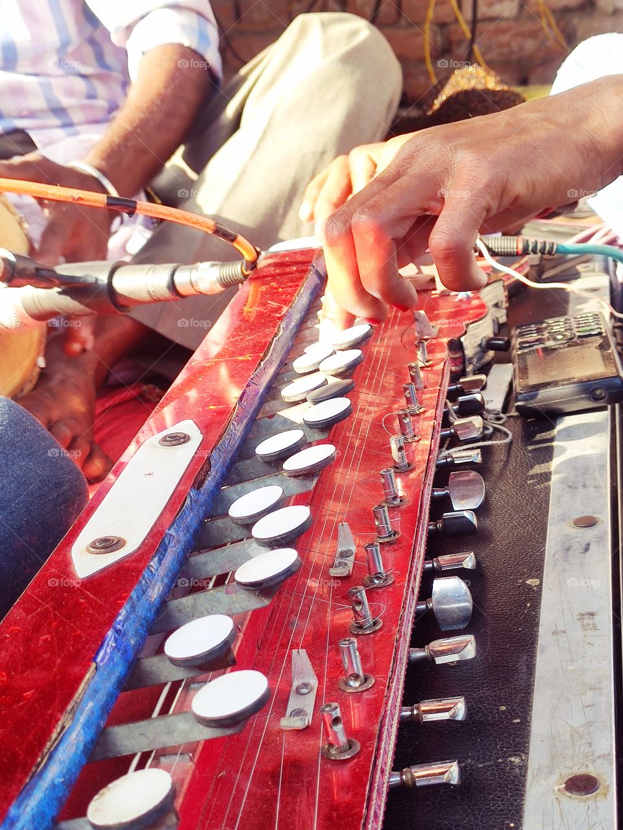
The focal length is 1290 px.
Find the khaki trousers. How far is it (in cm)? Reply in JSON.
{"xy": [272, 150], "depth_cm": 143.9}
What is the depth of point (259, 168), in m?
1.434
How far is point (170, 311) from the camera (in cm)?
136.8
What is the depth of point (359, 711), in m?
0.768
